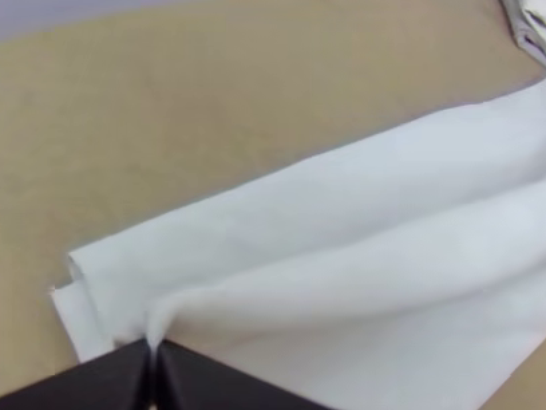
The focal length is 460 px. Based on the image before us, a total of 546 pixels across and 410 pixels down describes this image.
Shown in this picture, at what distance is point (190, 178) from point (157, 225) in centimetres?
4.8

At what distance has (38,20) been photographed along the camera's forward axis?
0.382 meters

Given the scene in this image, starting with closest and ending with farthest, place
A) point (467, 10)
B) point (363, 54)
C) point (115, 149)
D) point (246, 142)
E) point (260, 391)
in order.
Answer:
point (260, 391)
point (115, 149)
point (246, 142)
point (363, 54)
point (467, 10)

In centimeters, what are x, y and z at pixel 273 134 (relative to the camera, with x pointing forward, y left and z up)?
(32.2, -0.1, 4.9)

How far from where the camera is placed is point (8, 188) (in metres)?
0.240

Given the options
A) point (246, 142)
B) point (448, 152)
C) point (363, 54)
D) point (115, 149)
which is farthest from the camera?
point (363, 54)

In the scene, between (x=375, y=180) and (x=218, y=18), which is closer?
(x=375, y=180)

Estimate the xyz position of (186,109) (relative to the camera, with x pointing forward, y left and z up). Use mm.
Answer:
(310, 58, 66)

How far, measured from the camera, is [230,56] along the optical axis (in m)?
0.351

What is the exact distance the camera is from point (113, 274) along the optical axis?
22.4cm

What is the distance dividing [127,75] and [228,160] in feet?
0.321

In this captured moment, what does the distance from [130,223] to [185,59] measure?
0.479 feet

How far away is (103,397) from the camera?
59 millimetres

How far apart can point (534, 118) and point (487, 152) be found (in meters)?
0.126

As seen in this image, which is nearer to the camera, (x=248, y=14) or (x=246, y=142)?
(x=246, y=142)

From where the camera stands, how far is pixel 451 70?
1.471ft

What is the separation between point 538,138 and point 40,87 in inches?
18.34

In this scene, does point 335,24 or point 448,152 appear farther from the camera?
point 335,24

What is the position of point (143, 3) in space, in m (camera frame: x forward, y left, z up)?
(0.440, 0.125, 0.214)

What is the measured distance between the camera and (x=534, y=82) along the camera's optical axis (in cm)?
51.8

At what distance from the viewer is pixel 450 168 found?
356 mm

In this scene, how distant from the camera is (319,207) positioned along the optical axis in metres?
0.294

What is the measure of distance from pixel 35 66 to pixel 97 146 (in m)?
0.089
